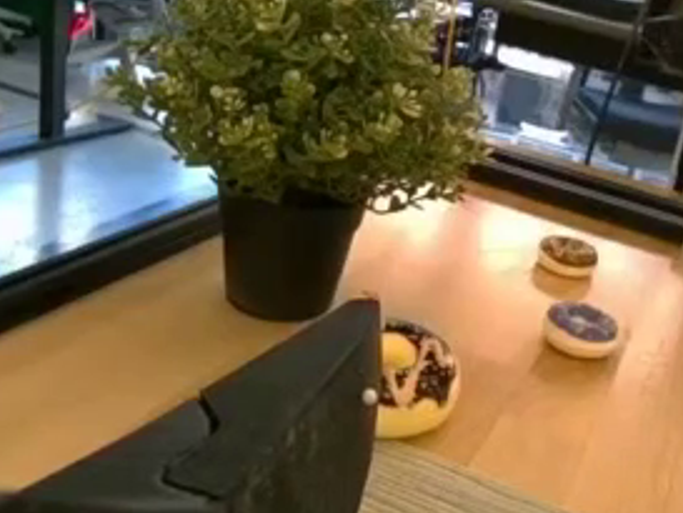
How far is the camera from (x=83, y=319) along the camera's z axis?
0.47 meters

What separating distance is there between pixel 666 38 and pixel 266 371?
527 mm

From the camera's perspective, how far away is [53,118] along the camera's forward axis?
2.72 metres

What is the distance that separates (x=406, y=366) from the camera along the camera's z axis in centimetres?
41.2

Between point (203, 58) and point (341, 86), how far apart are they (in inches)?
2.60

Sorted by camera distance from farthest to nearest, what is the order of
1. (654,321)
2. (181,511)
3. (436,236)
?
(436,236) → (654,321) → (181,511)

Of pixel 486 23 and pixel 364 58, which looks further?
pixel 486 23

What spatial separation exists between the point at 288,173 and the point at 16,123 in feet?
8.68

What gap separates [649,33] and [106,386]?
1.310ft

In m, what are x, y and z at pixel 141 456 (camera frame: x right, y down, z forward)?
(-0.015, 0.016, 0.070)

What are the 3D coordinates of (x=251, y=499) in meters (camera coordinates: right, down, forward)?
(-0.007, 0.020, 0.070)

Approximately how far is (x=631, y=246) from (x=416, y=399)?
1.222ft

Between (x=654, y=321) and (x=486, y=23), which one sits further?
(x=486, y=23)

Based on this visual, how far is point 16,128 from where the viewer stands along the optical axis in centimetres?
279.8

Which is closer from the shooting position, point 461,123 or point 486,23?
point 461,123

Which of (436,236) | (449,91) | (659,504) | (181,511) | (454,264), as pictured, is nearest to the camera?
(181,511)

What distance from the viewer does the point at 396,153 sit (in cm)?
41.0

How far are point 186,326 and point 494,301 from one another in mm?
206

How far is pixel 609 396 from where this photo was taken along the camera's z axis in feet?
1.51

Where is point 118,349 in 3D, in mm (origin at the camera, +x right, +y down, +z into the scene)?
(-112, 47, 448)

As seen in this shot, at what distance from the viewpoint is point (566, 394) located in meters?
0.46

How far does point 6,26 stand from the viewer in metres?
3.52

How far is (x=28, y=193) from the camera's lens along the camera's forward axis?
237.6cm
